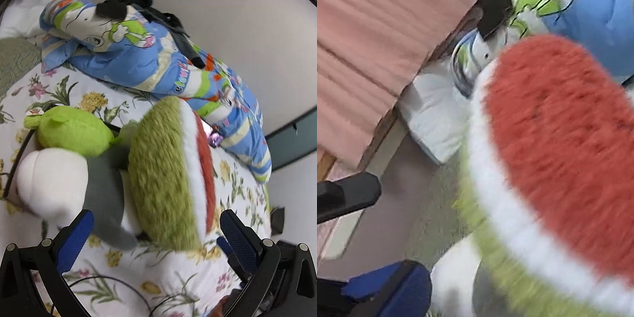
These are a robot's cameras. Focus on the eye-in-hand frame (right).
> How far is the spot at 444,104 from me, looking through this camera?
about 1155 millimetres
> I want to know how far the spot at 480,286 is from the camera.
about 276 millimetres
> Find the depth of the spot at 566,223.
about 141 millimetres
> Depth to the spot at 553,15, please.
about 537 millimetres
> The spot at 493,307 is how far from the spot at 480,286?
about 28 millimetres
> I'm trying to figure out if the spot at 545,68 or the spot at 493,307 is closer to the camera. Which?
the spot at 545,68
